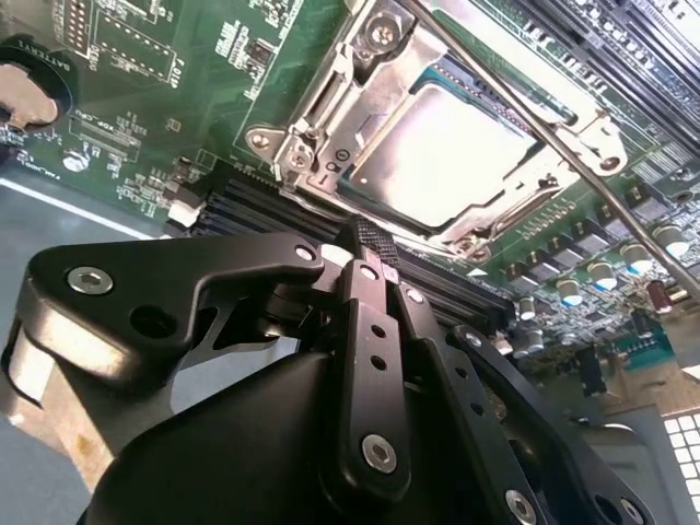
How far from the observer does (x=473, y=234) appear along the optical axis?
0.15 meters

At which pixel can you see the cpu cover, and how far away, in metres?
[366, 109], 0.118 metres

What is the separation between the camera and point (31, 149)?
0.489ft

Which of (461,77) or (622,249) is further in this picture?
(622,249)

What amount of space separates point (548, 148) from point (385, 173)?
0.05 meters

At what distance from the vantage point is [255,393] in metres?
0.07

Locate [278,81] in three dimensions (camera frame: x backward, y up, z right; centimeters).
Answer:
(-12.1, 5.1, -2.0)

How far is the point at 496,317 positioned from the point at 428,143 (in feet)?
0.33

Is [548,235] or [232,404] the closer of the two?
[232,404]

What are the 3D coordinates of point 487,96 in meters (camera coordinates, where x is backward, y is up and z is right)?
(-0.114, 0.044, 0.037)

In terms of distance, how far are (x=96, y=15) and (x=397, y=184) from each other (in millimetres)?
93

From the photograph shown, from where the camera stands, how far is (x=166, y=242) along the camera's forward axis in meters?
0.09

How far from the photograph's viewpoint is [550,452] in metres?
0.09

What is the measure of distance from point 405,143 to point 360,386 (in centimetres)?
7.6

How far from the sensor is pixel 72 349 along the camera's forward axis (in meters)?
0.06

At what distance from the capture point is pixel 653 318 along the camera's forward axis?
194 mm

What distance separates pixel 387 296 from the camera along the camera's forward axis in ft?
0.42

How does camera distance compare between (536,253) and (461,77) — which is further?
(536,253)
